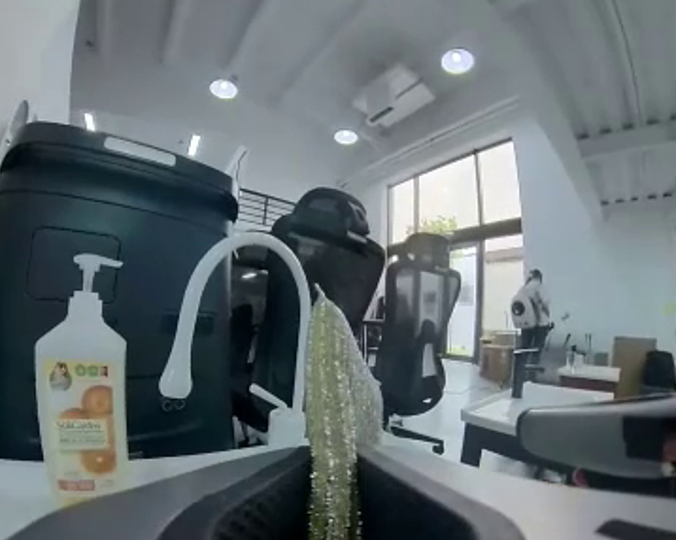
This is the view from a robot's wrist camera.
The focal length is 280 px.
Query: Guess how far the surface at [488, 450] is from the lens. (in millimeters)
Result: About 678 mm.
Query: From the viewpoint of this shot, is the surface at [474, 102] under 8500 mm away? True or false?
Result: True.
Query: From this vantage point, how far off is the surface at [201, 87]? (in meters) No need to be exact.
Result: About 4.64 m.
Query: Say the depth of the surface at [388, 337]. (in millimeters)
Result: About 1253 mm.
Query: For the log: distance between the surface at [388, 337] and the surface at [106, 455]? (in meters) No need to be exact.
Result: About 1.15 m.
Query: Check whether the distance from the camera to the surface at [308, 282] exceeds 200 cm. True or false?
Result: False.
